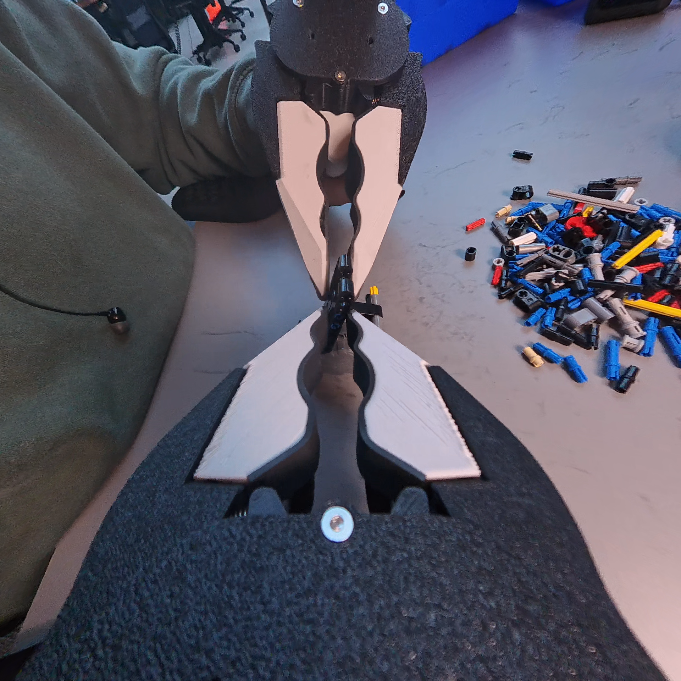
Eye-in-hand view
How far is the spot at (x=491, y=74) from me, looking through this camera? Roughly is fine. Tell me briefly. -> Looks like 34 centimetres.
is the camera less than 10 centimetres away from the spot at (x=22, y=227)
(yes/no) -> no
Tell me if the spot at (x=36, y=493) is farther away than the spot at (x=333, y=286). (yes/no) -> yes
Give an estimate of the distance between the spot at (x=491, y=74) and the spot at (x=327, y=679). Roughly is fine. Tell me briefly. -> I get 51 centimetres.
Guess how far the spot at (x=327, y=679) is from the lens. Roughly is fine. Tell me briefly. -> 4 centimetres.
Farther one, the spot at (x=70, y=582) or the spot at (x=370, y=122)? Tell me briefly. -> The spot at (x=70, y=582) is deeper.
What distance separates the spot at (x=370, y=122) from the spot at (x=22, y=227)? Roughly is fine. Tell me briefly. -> roughly 24 centimetres
